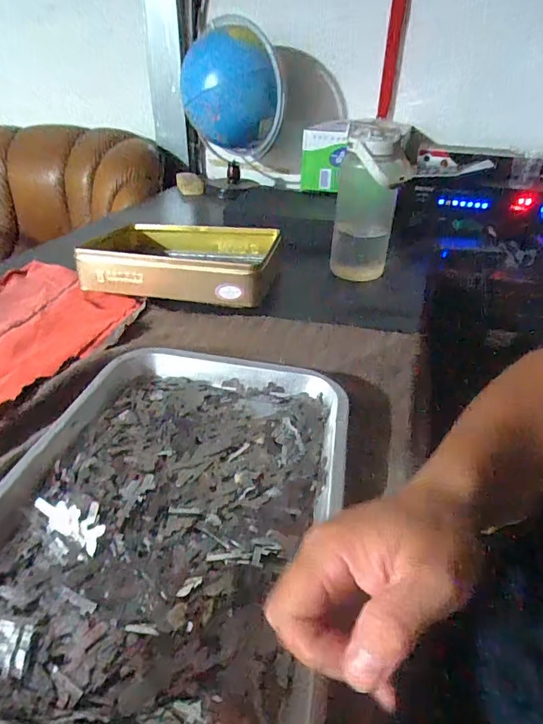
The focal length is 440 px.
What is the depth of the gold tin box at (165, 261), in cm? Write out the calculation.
Endpoints: (75, 261), (278, 269)
Real size: about 34.0 cm
Size in the image = sqrt((278 - 75)^2 + (269 - 261)^2) = 203 px
Depth = focal length * real size / size in the image = 440 * 34.0 / 203 = 73.7 cm
